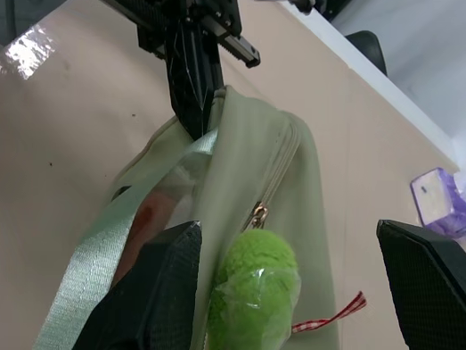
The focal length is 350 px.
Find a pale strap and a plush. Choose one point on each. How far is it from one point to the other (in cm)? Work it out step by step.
Pale strap: pixel (92, 248), depth ~ 11.8 cm
Plush: pixel (251, 286), depth ~ 10.2 cm
Difference across the image ~ 5.5 cm
Depth difference = 11.8 - 10.2 = 1.6 cm
Distance = sqrt(difference across the image**2 + depth difference**2) = sqrt(5.5**2 + 1.6**2) = 5.7 cm
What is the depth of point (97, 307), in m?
0.064
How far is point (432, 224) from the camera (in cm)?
60.7
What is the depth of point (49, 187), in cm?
24.2
